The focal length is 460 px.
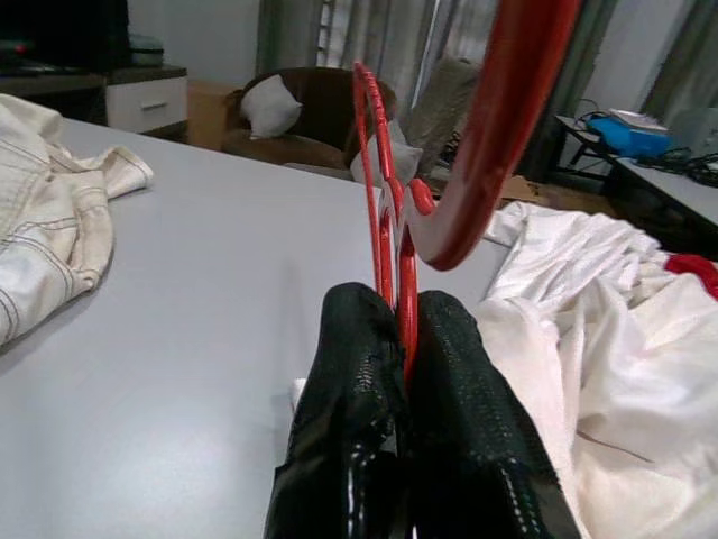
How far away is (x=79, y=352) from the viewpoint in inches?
11.70

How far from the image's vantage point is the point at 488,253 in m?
0.56

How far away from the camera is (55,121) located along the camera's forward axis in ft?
1.79

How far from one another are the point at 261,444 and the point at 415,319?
21.2cm

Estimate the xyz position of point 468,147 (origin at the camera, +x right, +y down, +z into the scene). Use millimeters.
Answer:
(16, -18, 67)

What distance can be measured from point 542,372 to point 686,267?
405 mm

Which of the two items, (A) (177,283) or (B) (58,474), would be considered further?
(A) (177,283)

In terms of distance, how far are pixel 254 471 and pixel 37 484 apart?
0.10 metres

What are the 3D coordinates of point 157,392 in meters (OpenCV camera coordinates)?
(-0.123, 0.076, 0.279)

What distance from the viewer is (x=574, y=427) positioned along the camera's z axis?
231mm

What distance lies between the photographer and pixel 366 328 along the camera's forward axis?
7.3cm

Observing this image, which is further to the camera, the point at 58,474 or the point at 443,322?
the point at 58,474

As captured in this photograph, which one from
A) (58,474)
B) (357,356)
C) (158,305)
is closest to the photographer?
(357,356)

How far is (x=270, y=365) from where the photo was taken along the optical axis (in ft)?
1.04

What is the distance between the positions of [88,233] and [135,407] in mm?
228

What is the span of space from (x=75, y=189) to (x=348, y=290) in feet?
1.59

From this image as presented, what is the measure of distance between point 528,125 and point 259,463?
0.23m

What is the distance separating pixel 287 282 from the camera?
42.0 centimetres

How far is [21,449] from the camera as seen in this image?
0.758 feet

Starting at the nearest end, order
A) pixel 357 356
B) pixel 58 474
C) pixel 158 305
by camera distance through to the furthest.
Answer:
pixel 357 356
pixel 58 474
pixel 158 305

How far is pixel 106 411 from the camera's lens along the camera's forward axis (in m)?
0.26

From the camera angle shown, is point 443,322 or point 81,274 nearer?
point 443,322

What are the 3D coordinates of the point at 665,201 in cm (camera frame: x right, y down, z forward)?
(68.3, -14.7, 101.5)
